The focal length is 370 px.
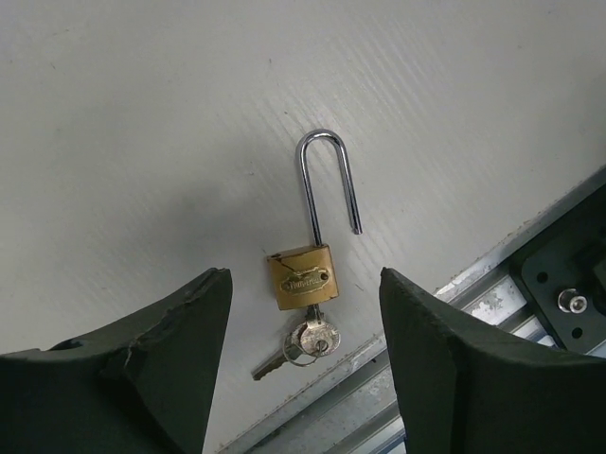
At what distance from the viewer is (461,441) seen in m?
0.07

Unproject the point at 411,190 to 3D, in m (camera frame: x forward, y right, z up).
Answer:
(0.185, 0.054, 0.020)

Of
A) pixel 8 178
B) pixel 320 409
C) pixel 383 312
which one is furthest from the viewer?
pixel 320 409

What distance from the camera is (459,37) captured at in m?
0.18

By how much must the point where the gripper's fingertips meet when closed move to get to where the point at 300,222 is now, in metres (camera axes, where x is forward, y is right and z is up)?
(0.033, -0.001, 0.022)

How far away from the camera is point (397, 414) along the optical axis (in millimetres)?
208

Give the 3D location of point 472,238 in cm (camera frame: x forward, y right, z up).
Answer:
(19.2, 8.8, -0.4)

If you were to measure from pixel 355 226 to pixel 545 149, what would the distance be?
10.7 centimetres

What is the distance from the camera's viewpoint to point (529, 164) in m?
0.19

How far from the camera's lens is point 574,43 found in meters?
0.18

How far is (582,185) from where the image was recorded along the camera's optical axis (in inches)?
7.65

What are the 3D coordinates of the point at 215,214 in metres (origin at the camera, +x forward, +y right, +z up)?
(0.178, -0.042, 0.008)

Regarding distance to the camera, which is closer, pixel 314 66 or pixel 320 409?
pixel 314 66

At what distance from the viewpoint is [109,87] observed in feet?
0.54

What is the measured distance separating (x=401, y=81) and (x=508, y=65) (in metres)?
0.06

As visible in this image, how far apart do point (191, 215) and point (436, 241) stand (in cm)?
12.3

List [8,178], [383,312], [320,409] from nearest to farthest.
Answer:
[383,312] → [8,178] → [320,409]

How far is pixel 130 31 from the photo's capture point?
162mm

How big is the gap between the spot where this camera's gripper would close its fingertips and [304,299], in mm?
31

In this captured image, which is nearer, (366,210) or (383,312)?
(383,312)

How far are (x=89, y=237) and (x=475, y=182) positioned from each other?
7.52 inches

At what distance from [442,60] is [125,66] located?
0.15 m

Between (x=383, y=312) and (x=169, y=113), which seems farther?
(x=169, y=113)

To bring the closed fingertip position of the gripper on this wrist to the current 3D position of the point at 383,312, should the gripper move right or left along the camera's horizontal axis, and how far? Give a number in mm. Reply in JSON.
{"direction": "right", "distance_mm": 30}

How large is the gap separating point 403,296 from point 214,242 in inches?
3.98

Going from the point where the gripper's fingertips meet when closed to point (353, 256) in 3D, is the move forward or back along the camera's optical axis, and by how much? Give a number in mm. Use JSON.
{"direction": "forward", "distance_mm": 38}

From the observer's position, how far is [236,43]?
16.7cm
